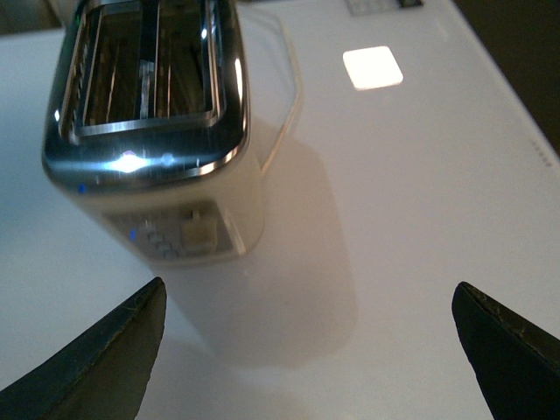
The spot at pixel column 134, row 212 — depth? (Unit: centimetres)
25.3cm
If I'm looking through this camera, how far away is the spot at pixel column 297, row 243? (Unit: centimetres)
41.1cm
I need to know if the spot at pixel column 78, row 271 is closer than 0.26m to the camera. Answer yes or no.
no
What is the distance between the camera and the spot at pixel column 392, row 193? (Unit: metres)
0.445m
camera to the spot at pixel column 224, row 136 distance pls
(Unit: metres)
0.239m
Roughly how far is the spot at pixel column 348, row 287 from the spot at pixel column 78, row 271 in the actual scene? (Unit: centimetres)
30.8cm
